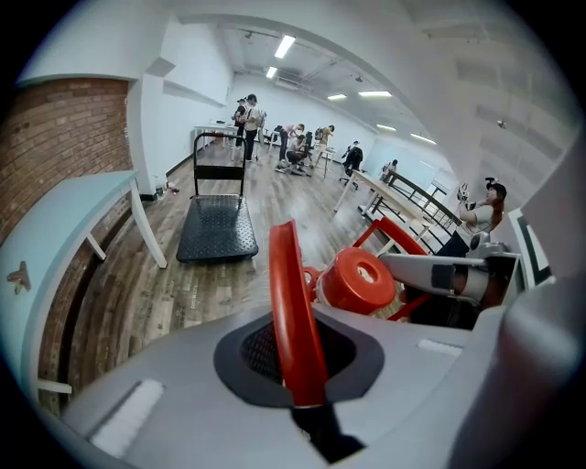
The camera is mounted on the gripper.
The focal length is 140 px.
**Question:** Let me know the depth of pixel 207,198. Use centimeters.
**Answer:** I'd estimate 132 cm.

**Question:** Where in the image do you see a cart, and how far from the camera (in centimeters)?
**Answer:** 215,228, 106 cm

